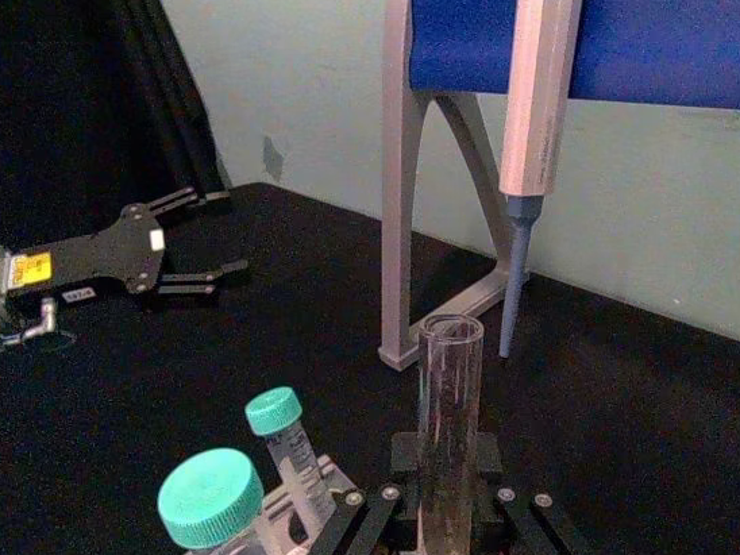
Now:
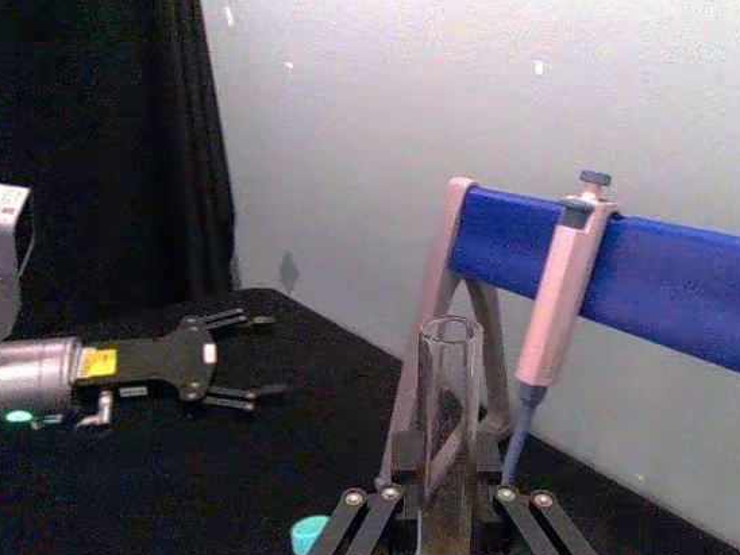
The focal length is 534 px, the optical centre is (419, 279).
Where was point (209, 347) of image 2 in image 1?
[156, 234]
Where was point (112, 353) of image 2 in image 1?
[46, 256]
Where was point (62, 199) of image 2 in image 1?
[14, 123]
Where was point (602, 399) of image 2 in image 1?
[623, 219]
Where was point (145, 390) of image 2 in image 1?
[91, 291]
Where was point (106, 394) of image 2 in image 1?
[47, 302]
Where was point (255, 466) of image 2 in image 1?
[253, 356]
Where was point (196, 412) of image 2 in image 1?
[154, 305]
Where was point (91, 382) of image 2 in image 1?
[25, 291]
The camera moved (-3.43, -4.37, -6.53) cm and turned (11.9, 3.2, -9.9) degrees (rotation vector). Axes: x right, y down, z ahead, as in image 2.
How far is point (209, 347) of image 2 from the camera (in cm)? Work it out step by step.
Match in image 1: (156, 234)
Lens distortion: small
With the camera's turn undone = (156, 234) rotated by (-11.9, -3.2, 9.9) degrees = (122, 297)
Parallax in x = 122 - 209 = -87 px
Pixels from centre = 122 - 419 = -297 px
Depth = (focal length × move right - pixels from centre × move ahead) / parallax = (534 × (-3.43) - (-297) × (-6.53)) / (-87) = (-1831.62 - 1939.41) / (-87) = -3771.03 / (-87) = 43.3 cm
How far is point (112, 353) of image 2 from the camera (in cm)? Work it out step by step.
Match in image 1: (46, 256)
Lens distortion: small
With the camera's turn undone = (46, 256) rotated by (-11.9, -3.2, 9.9) degrees = (0, 299)
Parallax in x = 0 - 112 = -112 px
Pixels from centre = 0 - 419 = -419 px
Depth = (focal length × move right - pixels from centre × move ahead) / parallax = (534 × (-3.43) - (-419) × (-6.53)) / (-112) = (-1831.62 - 2736.07) / (-112) = -4567.69 / (-112) = 40.8 cm
